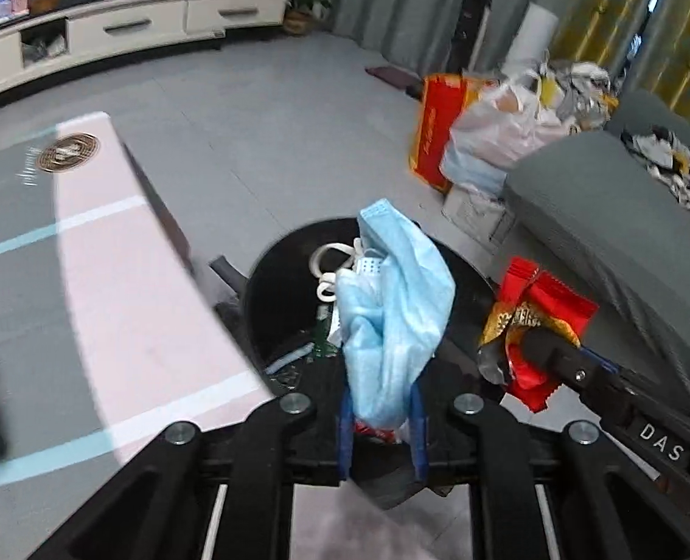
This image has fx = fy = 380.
<question>Is distance camera to the black bin at [274, 286] smaller than 10 centimetres?</question>
<answer>nope</answer>
<question>What's the z-distance of the crumpled blue face mask at [389, 309] from the camera? No need to be exact. Tell me briefly.</question>
<answer>About 10 centimetres.</answer>
<question>If I'm looking through this camera, how far away is the spot at pixel [389, 95]? No need to be exact. Tell me briefly.</question>
<answer>About 165 centimetres from the camera.</answer>
<question>From where this photo was taken, how far away is the striped table at [109, 309]? No need to be exact. Tell me briefly.</question>
<answer>Estimated at 25 centimetres.</answer>
<question>farther from camera: the spot at pixel [445, 369] or the spot at pixel [615, 323]? Tell me briefly.</question>
<answer>That would be the spot at pixel [615, 323].</answer>
